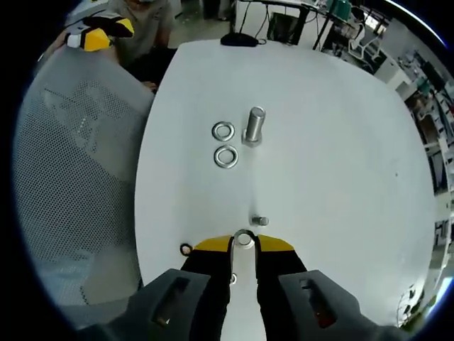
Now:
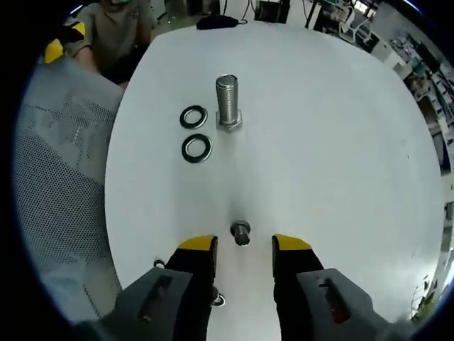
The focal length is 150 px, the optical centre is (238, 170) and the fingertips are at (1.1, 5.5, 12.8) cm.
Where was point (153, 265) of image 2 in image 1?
[179, 249]
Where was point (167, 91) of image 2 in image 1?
[198, 103]
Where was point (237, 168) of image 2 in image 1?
[256, 175]
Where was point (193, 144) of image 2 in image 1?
[223, 153]
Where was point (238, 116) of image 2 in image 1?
[260, 135]
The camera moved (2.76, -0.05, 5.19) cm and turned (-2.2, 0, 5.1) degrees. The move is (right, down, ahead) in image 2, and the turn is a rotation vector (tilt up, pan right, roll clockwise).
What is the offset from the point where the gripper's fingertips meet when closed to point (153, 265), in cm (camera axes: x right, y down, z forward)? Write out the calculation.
Same point in image 1: (179, 249)
Lens distortion: too large to triangulate
Depth ≈ 13.1 cm
Right of the camera ≈ -10.0 cm
Down from the camera ≈ 11.2 cm
From the fingertips = (right, down, depth) - fingertips = (-10.0, 11.2, 13.1) - (1.1, 5.5, 12.8) = (-11.1, 5.7, 0.3) cm
Between the fingers? no
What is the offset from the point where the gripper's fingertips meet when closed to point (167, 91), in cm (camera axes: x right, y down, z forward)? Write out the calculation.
Same point in image 1: (198, 103)
Lens distortion: too large to triangulate
Depth ≈ 19.4 cm
Right of the camera ≈ -11.2 cm
Down from the camera ≈ -12.4 cm
From the fingertips = (right, down, depth) - fingertips = (-11.2, -12.4, 19.4) - (1.1, 5.5, 12.8) = (-12.3, -17.9, 6.6) cm
Between the fingers? no
